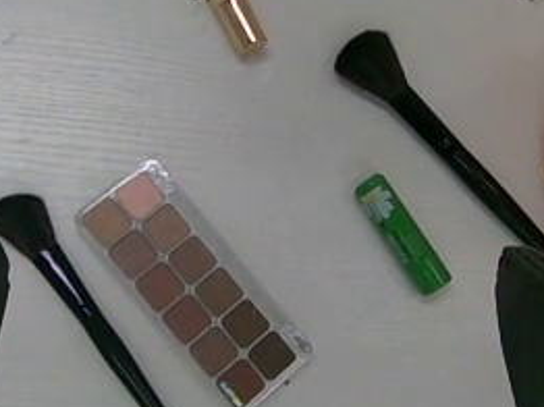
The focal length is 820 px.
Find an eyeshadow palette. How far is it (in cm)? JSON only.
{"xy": [144, 225], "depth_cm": 40.9}
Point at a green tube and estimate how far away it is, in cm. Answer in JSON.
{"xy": [378, 200], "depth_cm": 42.4}
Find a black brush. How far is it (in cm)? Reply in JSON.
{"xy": [19, 216], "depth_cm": 39.2}
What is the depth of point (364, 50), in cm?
44.3
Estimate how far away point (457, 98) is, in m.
0.462
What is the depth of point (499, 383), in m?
0.432
